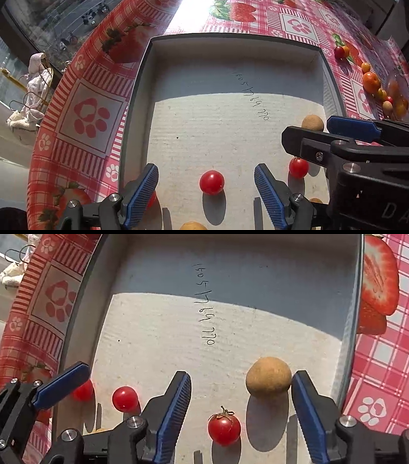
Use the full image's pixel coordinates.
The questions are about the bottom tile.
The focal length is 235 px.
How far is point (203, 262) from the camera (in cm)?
17.2
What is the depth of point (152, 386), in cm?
16.0
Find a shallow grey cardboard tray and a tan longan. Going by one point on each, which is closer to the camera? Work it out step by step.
Shallow grey cardboard tray: at (93, 286), depth ≈ 18.1 cm
Tan longan: at (268, 376), depth ≈ 12.0 cm
Comparison: 12.0 < 18.1
Closer: tan longan
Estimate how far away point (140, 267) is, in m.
0.191
